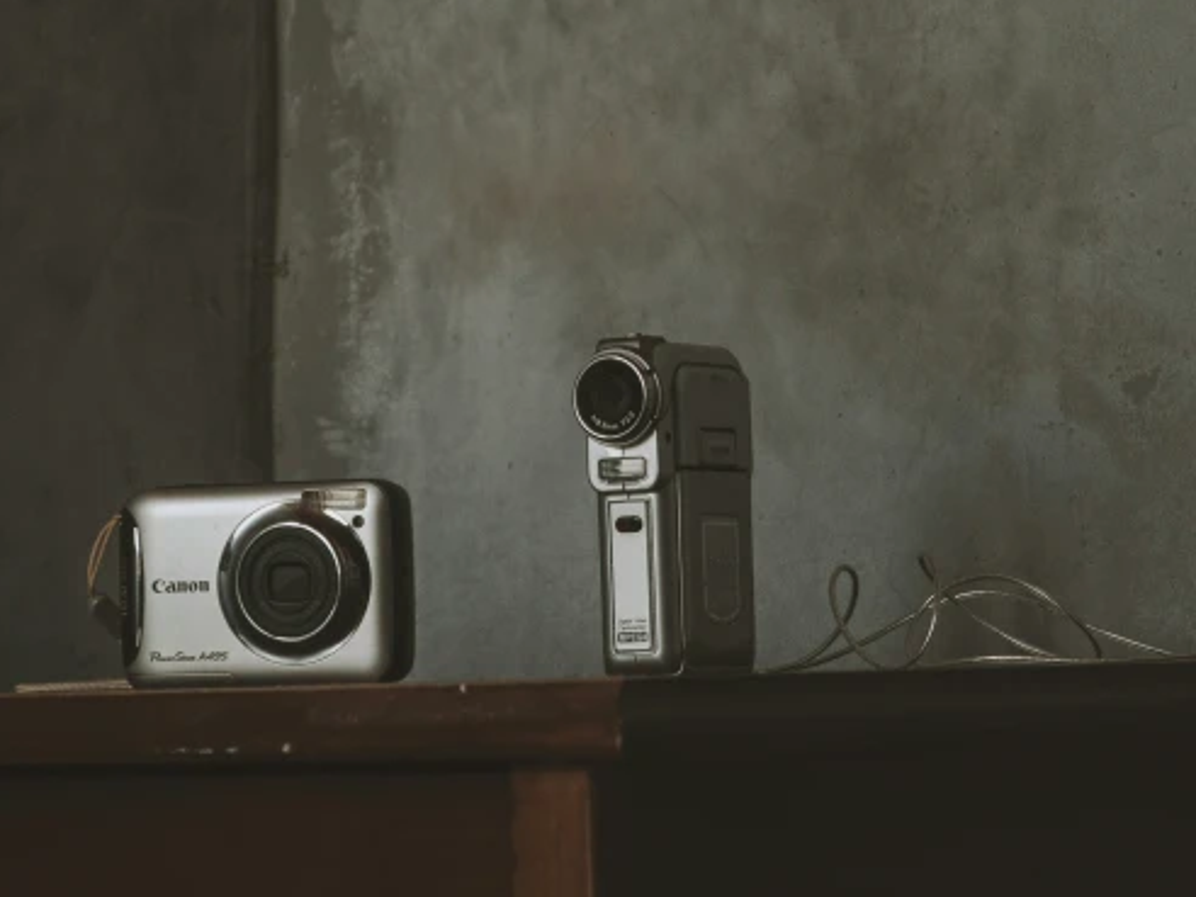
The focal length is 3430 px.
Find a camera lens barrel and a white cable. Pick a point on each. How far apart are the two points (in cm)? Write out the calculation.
Camera lens barrel: at (295, 582), depth ~ 100.5 cm
White cable: at (941, 608), depth ~ 123.4 cm
Difference in the image plane ~ 22.4 cm
Depth difference = 123.4 - 100.5 = 22.9 cm
Straight-line distance = sqrt(difference in the image plane**2 + depth difference**2) = sqrt(22.4**2 + 22.9**2) = 32.0 cm
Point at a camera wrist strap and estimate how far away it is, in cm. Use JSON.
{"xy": [98, 596], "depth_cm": 110.0}
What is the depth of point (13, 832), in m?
0.94
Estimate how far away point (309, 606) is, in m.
1.00
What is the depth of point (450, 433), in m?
1.40
